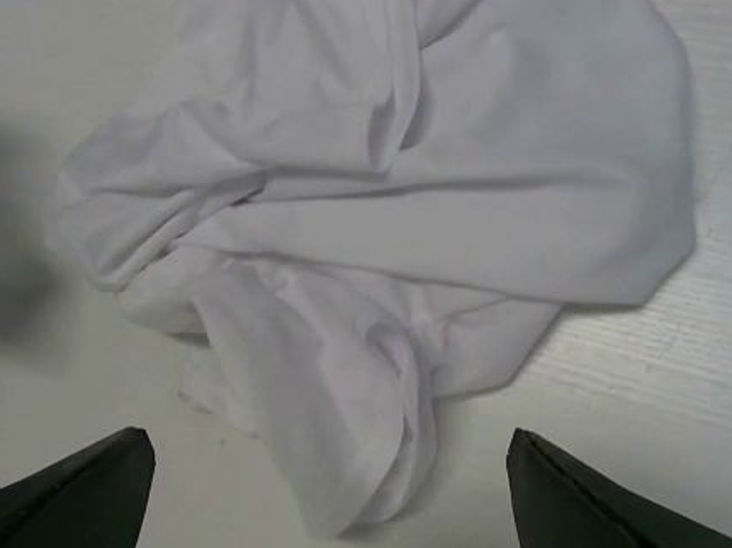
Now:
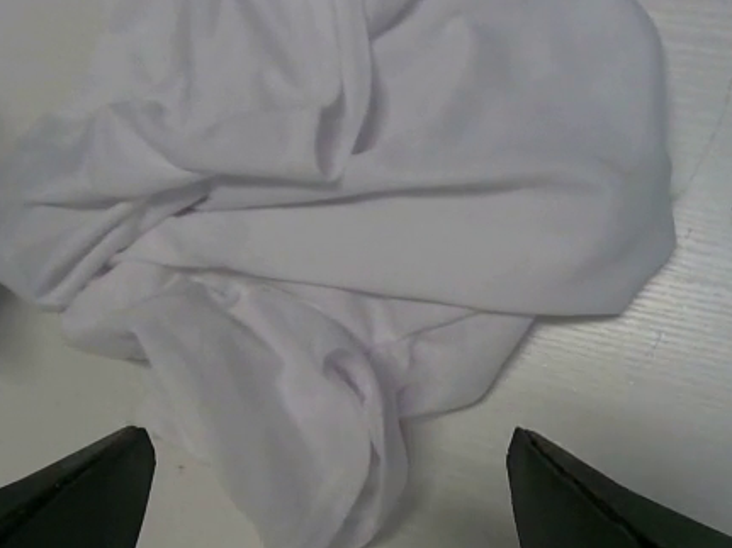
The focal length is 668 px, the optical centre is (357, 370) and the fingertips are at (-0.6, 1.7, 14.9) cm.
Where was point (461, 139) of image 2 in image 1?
[499, 139]
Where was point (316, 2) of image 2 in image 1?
[372, 14]
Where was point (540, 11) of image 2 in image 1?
[577, 28]
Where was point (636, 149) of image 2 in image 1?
[661, 150]
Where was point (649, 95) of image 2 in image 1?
[675, 105]
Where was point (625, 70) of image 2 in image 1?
[654, 82]
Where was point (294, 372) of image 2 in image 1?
[335, 352]
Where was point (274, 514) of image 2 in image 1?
[314, 480]
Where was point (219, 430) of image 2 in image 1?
[265, 398]
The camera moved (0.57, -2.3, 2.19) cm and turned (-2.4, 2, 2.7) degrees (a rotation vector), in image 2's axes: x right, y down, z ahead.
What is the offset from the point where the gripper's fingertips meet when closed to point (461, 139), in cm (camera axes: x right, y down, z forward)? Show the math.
In image 1: (499, 139)
Lens distortion: small
Without the rotation = (499, 139) rotated by (2.4, -2, -2.7) degrees = (465, 103)
Parallax in y = 103 - 139 = -36 px
Pixels from centre = 103 - 370 = -267 px
Depth = (focal length * move down - pixels from centre * move ahead) / parallax = (668 * (-2.3) - (-267) * 2.19) / (-36) = (-1536.4 - (-584.73)) / (-36) = -951.67 / (-36) = 26.4 cm
Right of the camera = (x - centre x) * depth / focal length = (461 - 357) * 26.4 / 668 = 4.1 cm
Down from the camera = (y - centre y) * depth / focal length = (139 - 370) * 26.4 / 668 = -9.1 cm
From the fingertips = (right, down, depth) - fingertips = (4.1, -9.1, 26.4) - (-0.6, 1.7, 14.9) = (4.7, -10.8, 11.5) cm
Between the fingers? no
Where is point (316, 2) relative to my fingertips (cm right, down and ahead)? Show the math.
In image 1: (372, 14)
Lens distortion: small
Without the rotation = (372, 14) rotated by (2.4, -2, -2.7) degrees = (331, -23)
Parallax in y = -23 - 2 = -25 px
Pixels from centre = -23 - 370 = -393 px
Depth = (focal length * move down - pixels from centre * move ahead) / parallax = (668 * (-2.3) - (-393) * 2.19) / (-25) = (-1536.4 - (-860.67)) / (-25) = -675.73 / (-25) = 27.0 cm
Right of the camera: about -1.7 cm
Down from the camera: about -15.1 cm
From the fingertips = (right, down, depth) - fingertips = (-1.7, -15.1, 27.0) - (-0.6, 1.7, 14.9) = (-1.1, -16.8, 12.1) cm
Between the fingers? no
